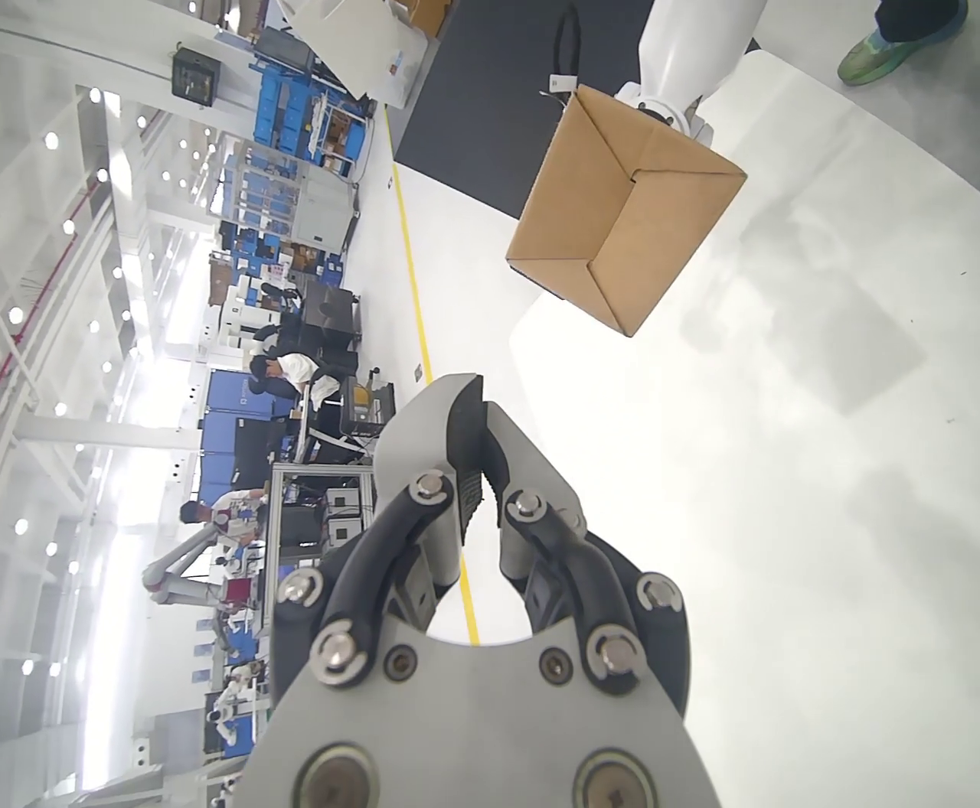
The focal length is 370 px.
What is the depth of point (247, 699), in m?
5.78
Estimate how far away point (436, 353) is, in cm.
263.3
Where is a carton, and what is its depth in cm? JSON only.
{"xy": [623, 210], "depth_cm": 16.8}
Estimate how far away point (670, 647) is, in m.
0.06
